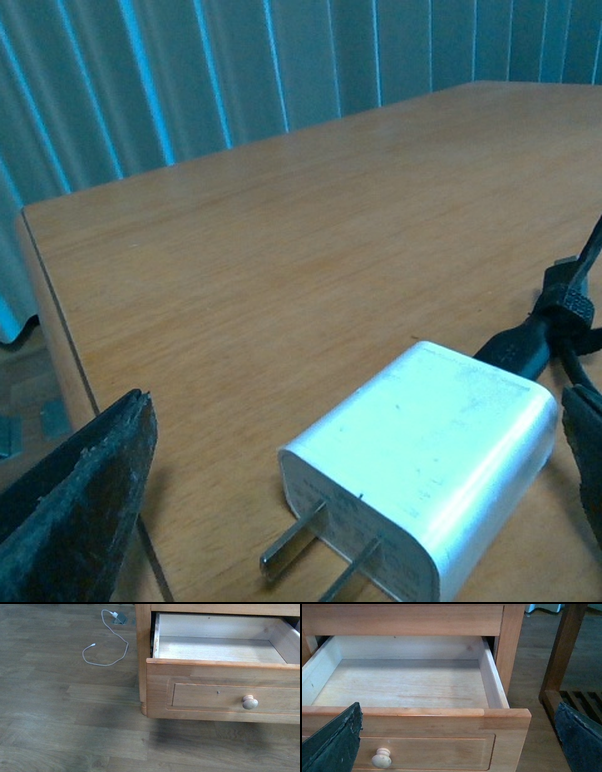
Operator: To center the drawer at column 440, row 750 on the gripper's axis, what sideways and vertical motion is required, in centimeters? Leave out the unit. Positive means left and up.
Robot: 0.1, -19.7
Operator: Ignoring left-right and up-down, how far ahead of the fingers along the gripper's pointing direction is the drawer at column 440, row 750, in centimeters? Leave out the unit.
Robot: 13.2
